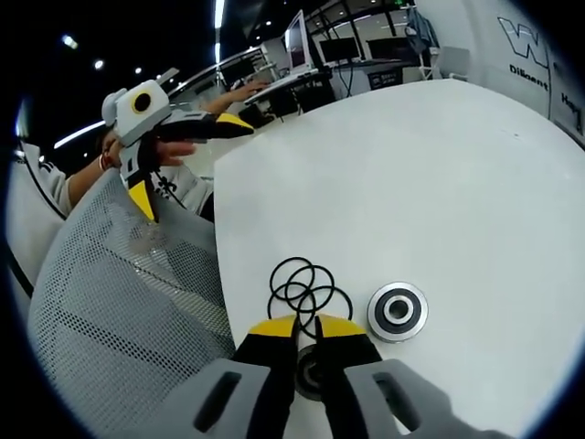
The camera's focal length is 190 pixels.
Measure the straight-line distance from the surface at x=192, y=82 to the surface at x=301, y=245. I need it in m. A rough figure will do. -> 5.75
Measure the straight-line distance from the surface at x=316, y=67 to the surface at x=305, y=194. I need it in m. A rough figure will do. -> 0.59
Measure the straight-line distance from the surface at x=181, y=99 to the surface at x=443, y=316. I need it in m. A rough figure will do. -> 5.97
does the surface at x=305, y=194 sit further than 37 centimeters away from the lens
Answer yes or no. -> no
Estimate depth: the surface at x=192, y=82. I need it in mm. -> 3472
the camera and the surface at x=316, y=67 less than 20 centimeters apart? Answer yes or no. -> no
